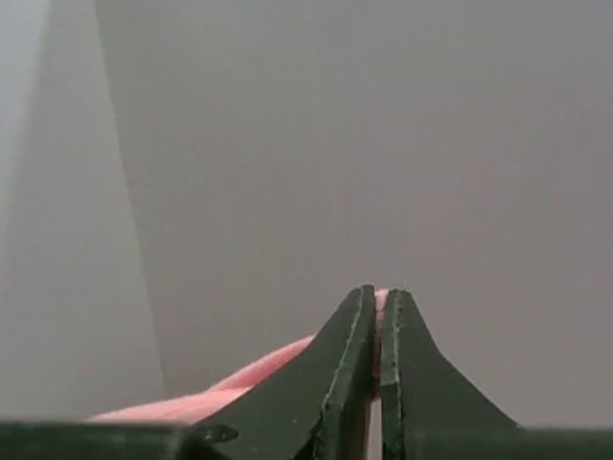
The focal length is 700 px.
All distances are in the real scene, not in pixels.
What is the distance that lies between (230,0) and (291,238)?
0.350m

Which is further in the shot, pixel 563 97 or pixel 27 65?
pixel 27 65

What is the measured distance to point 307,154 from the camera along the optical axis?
1.010 metres

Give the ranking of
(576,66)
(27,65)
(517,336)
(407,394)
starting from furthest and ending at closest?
(27,65)
(517,336)
(576,66)
(407,394)

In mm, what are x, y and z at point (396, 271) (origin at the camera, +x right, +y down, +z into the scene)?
(129, 60, 987)

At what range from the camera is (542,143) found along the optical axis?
0.819 meters

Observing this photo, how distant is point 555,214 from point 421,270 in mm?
210

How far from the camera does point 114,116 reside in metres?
1.186

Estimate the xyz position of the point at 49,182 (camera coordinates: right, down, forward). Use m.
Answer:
(-0.377, -0.070, 1.098)

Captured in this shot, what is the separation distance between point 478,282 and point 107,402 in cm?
64.5

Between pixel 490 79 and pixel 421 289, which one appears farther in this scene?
pixel 421 289

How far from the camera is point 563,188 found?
81.9 centimetres

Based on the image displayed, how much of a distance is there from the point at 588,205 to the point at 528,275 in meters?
0.125

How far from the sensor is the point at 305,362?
10.4 cm

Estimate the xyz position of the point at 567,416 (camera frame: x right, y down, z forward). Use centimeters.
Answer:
(35.3, 25.3, 90.6)

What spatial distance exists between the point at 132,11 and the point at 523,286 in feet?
2.326

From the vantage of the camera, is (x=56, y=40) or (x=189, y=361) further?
(x=189, y=361)

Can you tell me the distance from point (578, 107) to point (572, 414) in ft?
1.356

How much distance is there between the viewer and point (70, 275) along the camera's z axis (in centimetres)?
112.7

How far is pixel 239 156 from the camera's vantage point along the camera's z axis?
107.5 cm

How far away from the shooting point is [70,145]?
112.6 cm

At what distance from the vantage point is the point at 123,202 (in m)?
1.212

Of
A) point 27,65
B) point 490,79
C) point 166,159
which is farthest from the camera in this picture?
point 166,159
